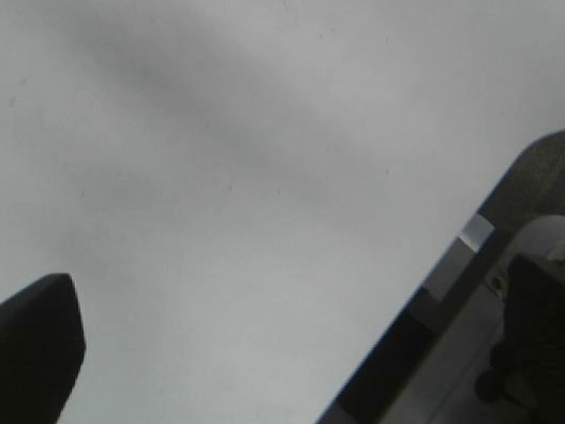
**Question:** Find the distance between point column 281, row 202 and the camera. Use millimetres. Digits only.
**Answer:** 291

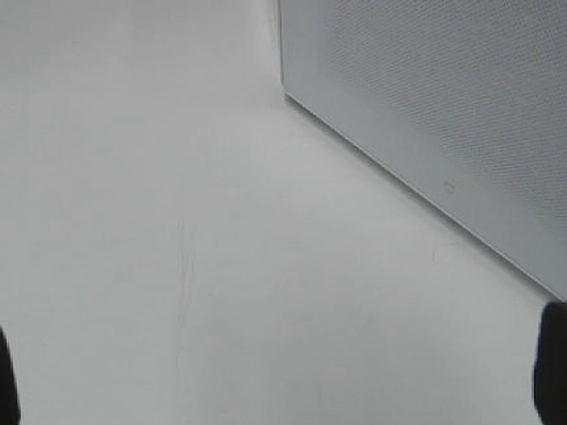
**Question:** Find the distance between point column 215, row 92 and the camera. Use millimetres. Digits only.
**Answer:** 573

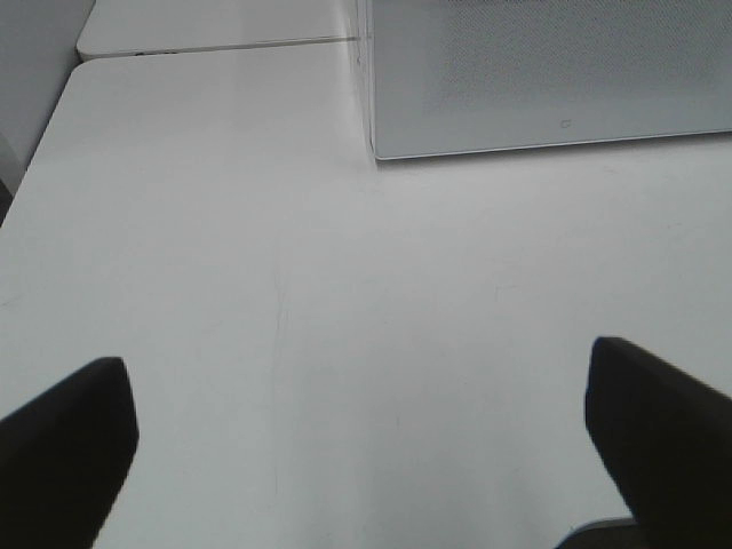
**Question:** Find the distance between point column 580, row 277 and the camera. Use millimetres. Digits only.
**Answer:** 454

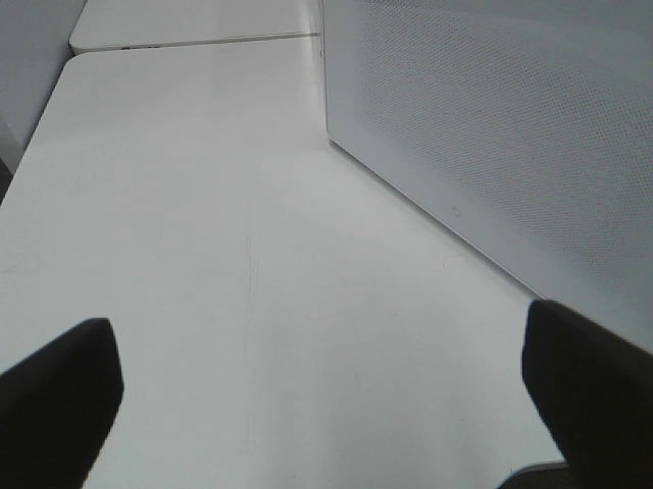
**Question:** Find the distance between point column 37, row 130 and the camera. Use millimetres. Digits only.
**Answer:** 611

